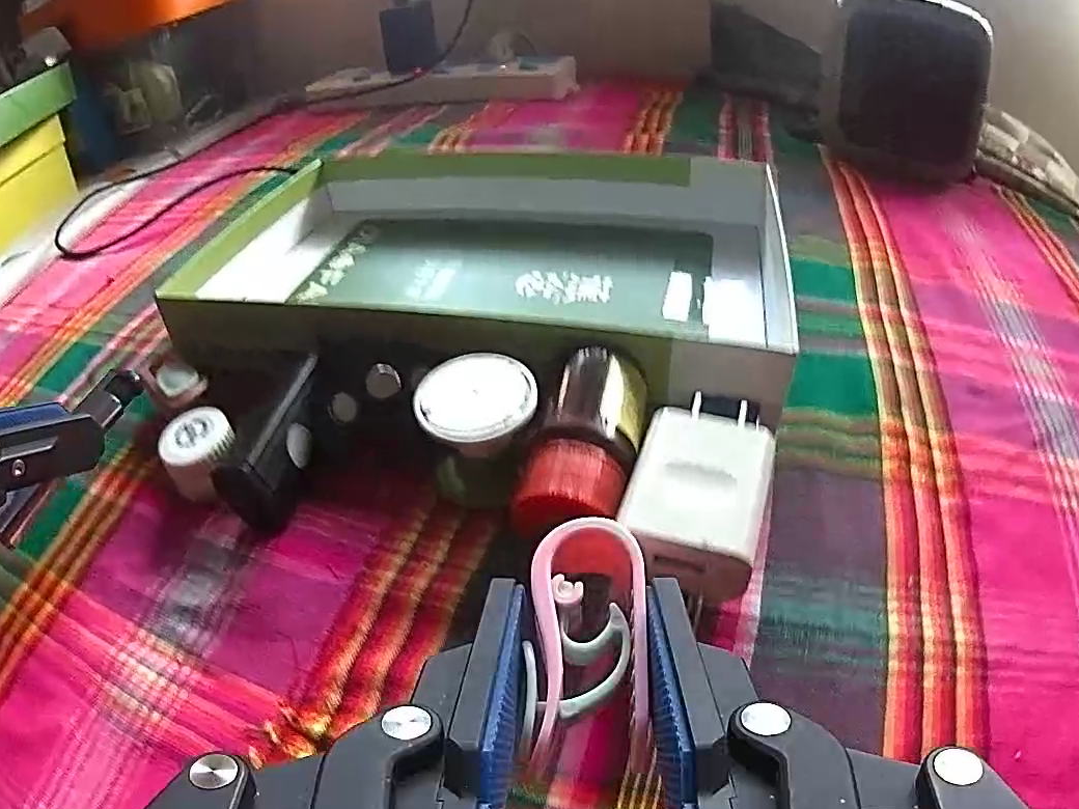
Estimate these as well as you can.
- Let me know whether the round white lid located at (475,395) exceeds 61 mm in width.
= No
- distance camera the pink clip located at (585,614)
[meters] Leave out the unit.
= 0.13
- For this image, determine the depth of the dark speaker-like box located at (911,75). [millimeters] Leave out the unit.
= 326
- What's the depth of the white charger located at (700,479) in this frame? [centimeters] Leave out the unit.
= 15
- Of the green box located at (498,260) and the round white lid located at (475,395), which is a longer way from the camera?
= green box
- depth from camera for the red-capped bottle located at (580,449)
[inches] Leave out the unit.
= 6
